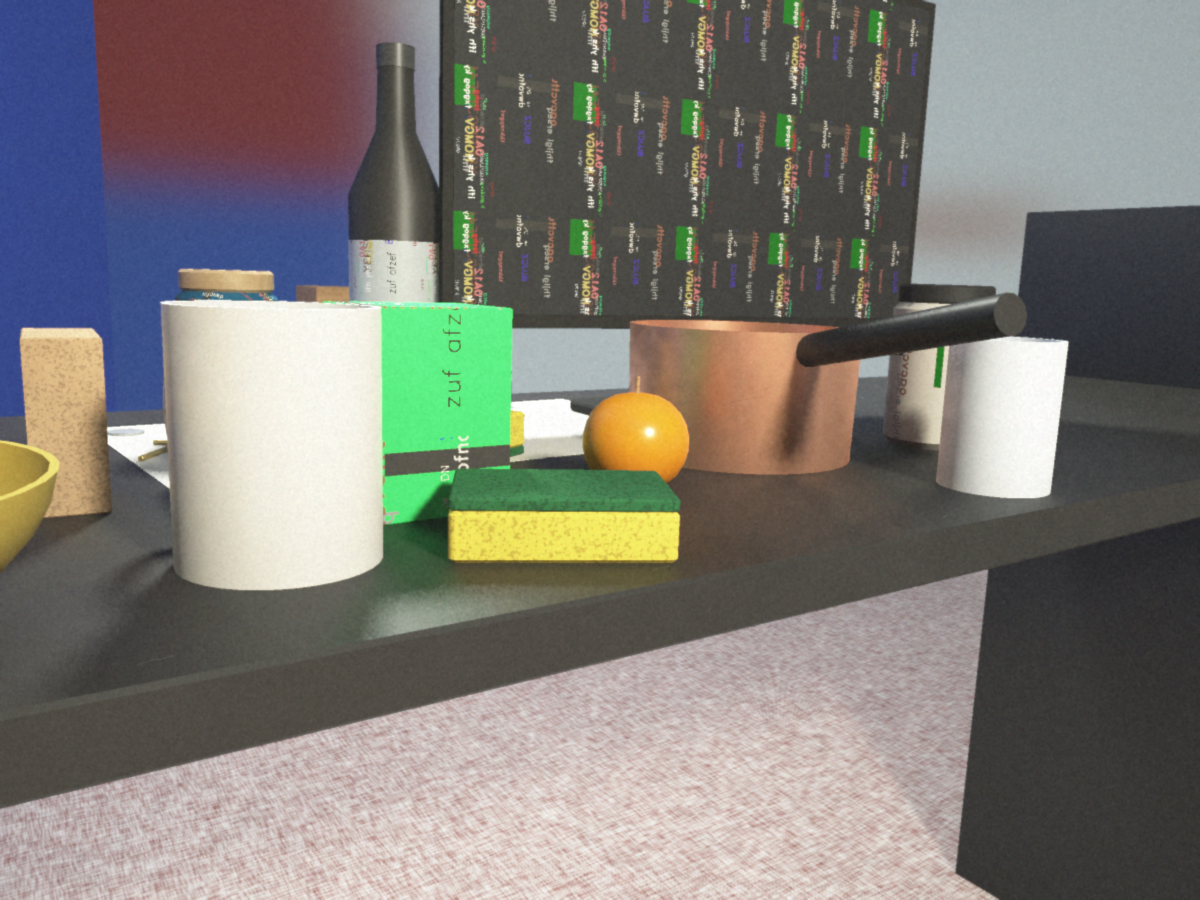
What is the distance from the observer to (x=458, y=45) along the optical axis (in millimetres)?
728

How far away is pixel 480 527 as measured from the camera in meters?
0.418

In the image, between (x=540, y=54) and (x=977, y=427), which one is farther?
(x=540, y=54)

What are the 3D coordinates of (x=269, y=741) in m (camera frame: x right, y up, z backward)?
(-0.109, -0.096, -0.314)

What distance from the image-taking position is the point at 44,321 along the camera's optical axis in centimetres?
486.6

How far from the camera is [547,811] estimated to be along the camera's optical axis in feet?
6.264

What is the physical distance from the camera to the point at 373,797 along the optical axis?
193.9 cm

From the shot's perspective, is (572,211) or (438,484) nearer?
(438,484)

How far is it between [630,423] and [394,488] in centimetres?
14.3

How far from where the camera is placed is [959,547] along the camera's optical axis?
0.519 metres

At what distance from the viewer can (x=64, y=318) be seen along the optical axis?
502.0cm

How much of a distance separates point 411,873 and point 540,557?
1491 mm

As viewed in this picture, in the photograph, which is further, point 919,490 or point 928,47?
point 928,47

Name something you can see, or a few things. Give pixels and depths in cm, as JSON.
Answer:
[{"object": "pot", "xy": [788, 379], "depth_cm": 62.8}, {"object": "mug", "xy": [273, 441], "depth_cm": 36.9}]

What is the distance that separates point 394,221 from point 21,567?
41.9 centimetres

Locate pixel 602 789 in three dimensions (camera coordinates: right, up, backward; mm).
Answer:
(5, -714, -1999)

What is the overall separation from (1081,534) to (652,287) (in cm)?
41.6

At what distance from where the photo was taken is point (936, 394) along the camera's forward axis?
749 millimetres
